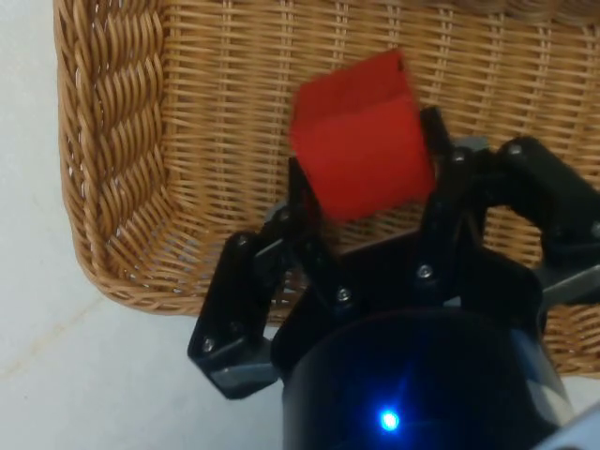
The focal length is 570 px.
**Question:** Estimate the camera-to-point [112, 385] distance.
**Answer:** 0.383 metres

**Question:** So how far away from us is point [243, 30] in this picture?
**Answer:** 0.282 metres

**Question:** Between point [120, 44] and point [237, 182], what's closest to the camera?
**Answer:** Point [120, 44]

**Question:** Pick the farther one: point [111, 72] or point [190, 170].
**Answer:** Point [190, 170]

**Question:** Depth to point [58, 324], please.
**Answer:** 0.367 metres

